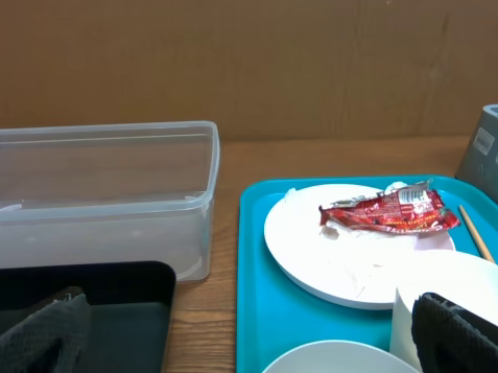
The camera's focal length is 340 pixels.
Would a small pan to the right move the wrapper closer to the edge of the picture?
No.
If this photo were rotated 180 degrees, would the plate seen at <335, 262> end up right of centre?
No.
